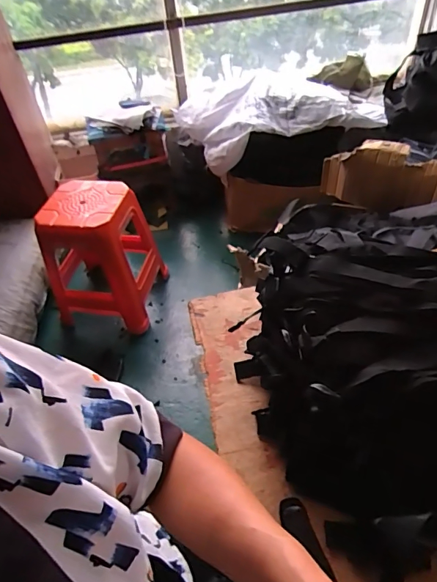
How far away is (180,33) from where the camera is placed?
1707mm

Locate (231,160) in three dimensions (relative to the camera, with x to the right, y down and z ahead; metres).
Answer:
(0.050, -0.508, 1.605)

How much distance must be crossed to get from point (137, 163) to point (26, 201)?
491mm

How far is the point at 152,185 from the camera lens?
1.848 m

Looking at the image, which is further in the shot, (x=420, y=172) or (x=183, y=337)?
(x=183, y=337)

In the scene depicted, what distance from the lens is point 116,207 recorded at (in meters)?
1.299

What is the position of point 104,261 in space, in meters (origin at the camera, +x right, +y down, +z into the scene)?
(-0.373, -0.097, 1.352)

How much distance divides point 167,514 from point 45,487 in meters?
0.157

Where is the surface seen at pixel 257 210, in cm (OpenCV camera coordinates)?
(16.6, -34.2, 174.4)

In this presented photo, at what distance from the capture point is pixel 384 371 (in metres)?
0.434

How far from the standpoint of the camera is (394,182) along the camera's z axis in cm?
125.7

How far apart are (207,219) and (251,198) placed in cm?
29.8

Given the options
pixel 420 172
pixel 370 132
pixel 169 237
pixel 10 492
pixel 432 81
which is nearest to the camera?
pixel 10 492

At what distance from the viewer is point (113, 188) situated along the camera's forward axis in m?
1.377

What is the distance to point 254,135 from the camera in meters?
1.477

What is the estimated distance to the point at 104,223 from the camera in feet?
4.174

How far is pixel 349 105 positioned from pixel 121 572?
63.94 inches

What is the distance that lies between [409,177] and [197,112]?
3.082 ft

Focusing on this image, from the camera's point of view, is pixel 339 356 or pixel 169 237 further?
pixel 169 237

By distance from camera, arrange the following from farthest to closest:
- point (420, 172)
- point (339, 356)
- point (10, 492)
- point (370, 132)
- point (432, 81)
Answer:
point (370, 132), point (432, 81), point (420, 172), point (339, 356), point (10, 492)

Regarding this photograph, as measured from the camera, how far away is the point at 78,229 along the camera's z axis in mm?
1274

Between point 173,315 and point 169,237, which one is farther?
point 169,237

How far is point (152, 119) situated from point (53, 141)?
1.696 ft
